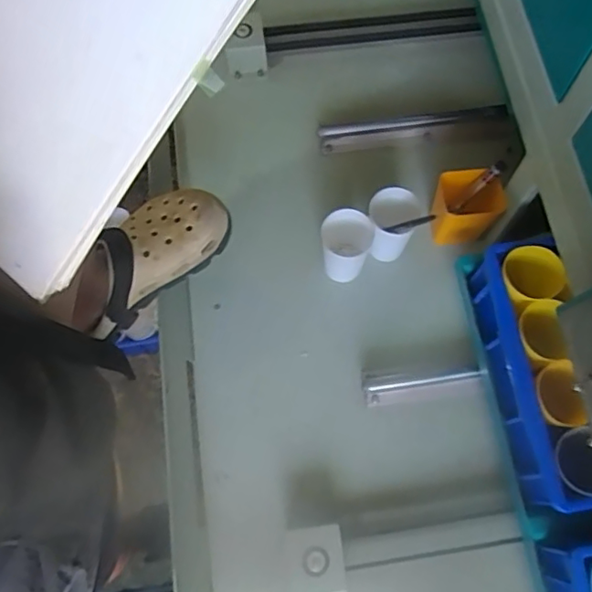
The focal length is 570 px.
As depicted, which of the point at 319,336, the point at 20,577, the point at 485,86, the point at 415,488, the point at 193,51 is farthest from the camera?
the point at 485,86

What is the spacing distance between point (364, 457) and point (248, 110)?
508 millimetres

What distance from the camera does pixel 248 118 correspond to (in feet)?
2.697

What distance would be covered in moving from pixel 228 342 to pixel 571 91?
480 millimetres

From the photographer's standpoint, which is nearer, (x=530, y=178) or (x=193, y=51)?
(x=193, y=51)

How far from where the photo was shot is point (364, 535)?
0.651 m

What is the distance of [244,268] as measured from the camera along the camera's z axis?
76.3 cm

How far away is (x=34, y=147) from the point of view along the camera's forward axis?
0.315 m

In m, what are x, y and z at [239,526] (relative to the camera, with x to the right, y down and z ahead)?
(-0.061, 0.265, 0.663)

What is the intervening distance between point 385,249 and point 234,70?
1.176 feet

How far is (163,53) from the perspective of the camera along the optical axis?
298 mm

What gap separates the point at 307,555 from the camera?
609mm

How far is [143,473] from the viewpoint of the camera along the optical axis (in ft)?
3.945

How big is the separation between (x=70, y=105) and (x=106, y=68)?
0.090 feet

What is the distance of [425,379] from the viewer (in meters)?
0.675

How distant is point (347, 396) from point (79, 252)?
1.486 feet

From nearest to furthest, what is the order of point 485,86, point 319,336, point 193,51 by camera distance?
point 193,51 < point 319,336 < point 485,86

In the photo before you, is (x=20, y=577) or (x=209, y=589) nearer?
(x=20, y=577)

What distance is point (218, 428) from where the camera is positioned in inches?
27.77

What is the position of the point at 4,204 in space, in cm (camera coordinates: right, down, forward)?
(-15.8, -5.1, 32.0)

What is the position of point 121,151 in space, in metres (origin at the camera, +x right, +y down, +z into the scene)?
(-0.093, -0.079, 0.312)

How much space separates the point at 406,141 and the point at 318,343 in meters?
0.332
